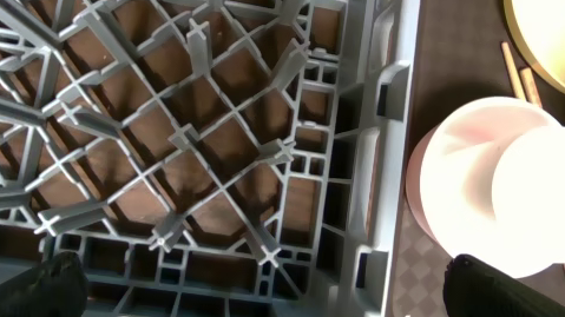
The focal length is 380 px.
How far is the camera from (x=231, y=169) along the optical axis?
277 millimetres

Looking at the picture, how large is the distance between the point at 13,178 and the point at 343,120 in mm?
232

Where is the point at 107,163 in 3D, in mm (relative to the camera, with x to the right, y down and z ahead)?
(-123, 3, 264)

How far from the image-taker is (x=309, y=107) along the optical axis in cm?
28.3

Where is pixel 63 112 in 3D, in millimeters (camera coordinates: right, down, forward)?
(-153, -32, 257)

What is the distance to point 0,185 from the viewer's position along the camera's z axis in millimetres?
243

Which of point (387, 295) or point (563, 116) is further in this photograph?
point (563, 116)

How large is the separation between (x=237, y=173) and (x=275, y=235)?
0.166ft

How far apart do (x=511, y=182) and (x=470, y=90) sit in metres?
0.116

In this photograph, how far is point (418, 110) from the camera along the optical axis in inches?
11.95

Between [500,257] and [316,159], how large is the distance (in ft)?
0.437

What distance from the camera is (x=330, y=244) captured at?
26.7 centimetres

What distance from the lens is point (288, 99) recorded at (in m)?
0.276

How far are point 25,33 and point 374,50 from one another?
21.3 cm

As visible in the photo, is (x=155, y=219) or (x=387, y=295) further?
(x=155, y=219)

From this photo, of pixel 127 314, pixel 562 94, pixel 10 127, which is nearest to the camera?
pixel 127 314

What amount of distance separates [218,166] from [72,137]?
0.105 meters

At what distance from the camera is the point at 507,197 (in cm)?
22.1

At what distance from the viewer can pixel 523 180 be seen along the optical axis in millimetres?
220

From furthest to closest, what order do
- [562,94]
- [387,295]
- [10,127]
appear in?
[562,94] → [10,127] → [387,295]

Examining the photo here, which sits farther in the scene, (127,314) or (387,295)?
(127,314)

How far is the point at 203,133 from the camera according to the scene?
0.266 m

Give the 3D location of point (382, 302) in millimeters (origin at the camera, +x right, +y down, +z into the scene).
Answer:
(49, 70, 193)
